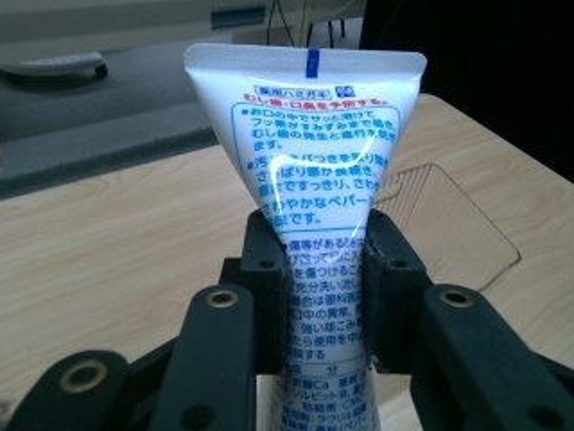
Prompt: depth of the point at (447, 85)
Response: 1161 millimeters.

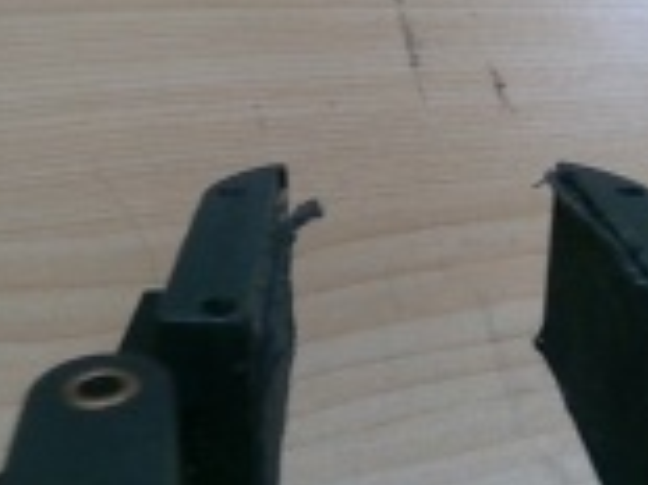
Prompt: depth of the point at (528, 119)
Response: 227 millimeters.

